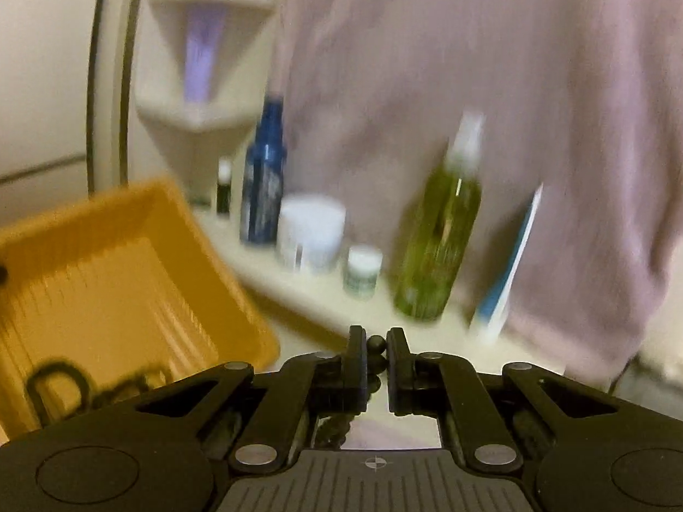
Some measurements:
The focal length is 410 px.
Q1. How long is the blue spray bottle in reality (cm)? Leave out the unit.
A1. 14.5

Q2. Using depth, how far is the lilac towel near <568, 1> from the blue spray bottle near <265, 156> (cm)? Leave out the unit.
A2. 29.6

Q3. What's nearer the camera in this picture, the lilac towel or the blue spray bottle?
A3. lilac towel

